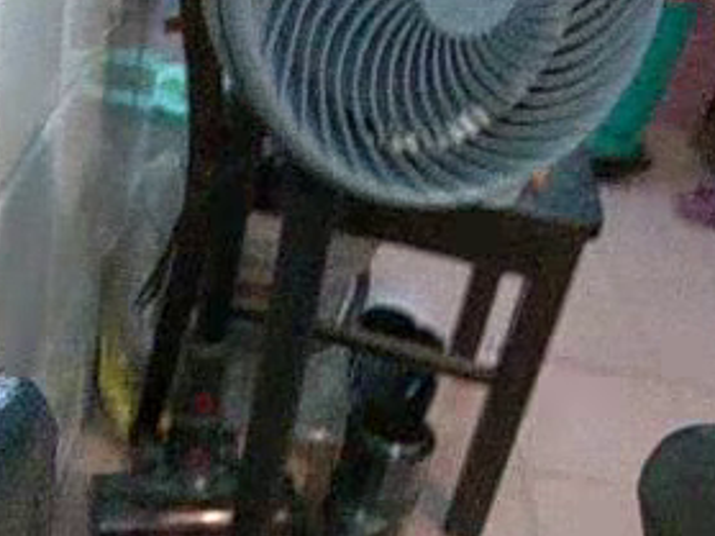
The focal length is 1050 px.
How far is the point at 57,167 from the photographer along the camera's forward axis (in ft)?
2.489

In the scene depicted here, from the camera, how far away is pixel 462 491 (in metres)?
1.065

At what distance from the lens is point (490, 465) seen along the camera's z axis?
3.421ft

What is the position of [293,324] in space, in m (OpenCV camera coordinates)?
(-0.046, 0.042, 0.744)

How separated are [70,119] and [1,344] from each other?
0.618ft

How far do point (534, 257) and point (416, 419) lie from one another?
0.187 m

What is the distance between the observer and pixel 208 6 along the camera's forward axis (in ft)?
1.754

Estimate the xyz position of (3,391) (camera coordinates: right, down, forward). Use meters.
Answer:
(-0.032, 0.011, 0.092)

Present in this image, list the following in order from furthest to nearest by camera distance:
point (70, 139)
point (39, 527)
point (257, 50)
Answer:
point (70, 139), point (257, 50), point (39, 527)

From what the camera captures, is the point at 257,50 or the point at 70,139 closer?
the point at 257,50

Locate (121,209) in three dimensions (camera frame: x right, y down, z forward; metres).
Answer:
(-0.243, -0.059, 1.073)

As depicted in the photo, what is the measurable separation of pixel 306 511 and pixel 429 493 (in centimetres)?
19.0

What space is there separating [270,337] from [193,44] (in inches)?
10.19

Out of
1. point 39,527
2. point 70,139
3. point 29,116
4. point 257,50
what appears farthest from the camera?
point 70,139

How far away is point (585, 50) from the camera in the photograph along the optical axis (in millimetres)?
592

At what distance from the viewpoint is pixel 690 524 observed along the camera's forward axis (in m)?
0.097

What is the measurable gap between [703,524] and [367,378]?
98.3 cm

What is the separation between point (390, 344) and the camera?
3.320 feet

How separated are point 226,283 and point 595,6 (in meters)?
0.454

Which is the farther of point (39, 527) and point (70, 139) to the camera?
point (70, 139)

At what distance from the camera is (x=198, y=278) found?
929 mm

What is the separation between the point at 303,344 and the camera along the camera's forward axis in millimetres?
754
